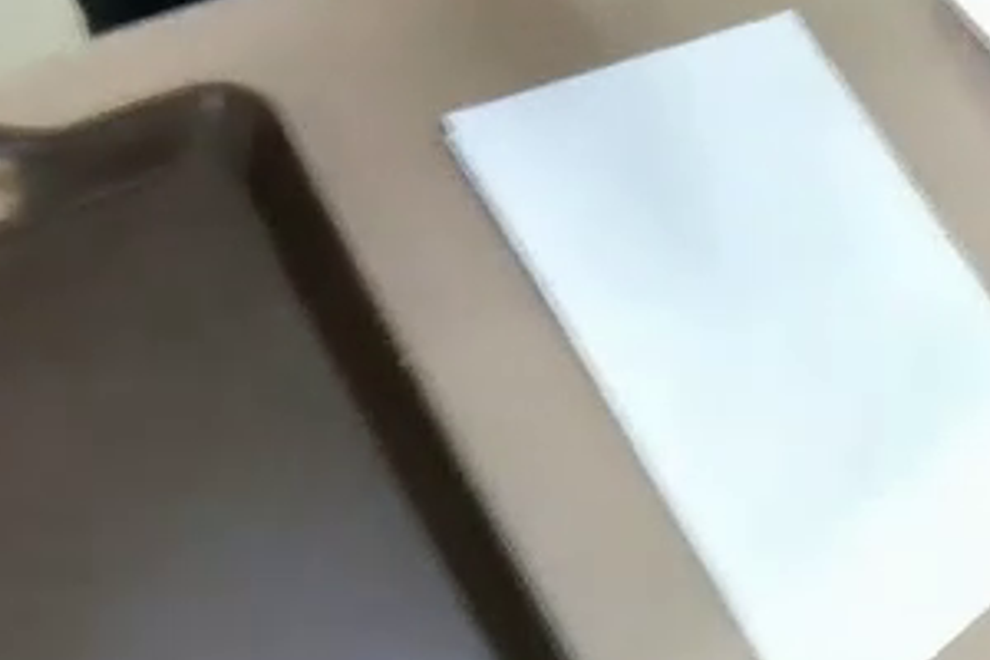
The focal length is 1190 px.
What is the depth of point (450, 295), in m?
0.46
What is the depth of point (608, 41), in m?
0.54
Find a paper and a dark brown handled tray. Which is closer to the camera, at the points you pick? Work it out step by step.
Paper: pixel (846, 427), depth ≈ 51.7 cm
Dark brown handled tray: pixel (74, 562), depth ≈ 36.4 cm
Comparison: 36.4 < 51.7
Closer to the camera: dark brown handled tray
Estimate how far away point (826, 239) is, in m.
0.55
